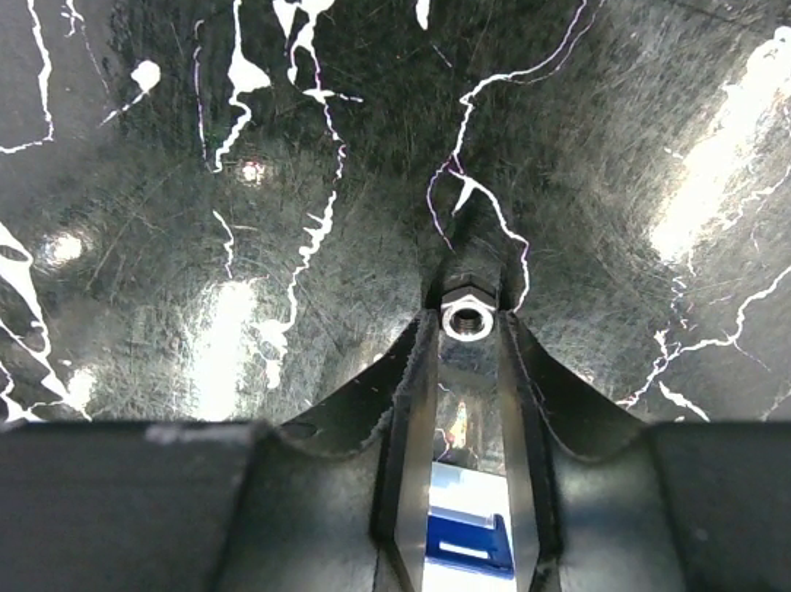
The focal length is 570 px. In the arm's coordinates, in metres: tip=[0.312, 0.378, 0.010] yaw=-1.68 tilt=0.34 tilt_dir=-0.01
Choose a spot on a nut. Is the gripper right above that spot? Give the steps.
Nut: pixel (469, 309)
Spot straight below the gripper: (465, 323)
Gap right in the image ≈ 0.000 m
Gap up in the image ≈ 0.005 m
Image right, in the arm's axes = (cos(yaw), sin(yaw)) = (cos(-1.68), sin(-1.68)) = (-0.109, -0.994)
Image up, in the arm's axes = (-sin(yaw), cos(yaw)) = (0.994, -0.109)
Move = gap right × image right + gap up × image up = 0.000 × (-0.109, -0.994) + 0.005 × (0.994, -0.109) = (0.005, -0.001) m
Target = tip + move = (0.312, 0.378) + (0.005, -0.001) = (0.317, 0.377) m
Distance to move = √(0.005² + (-0.001)²) = 0.005 m
Lined up (within 0.02 m)? 0.005 < 0.02, so yes
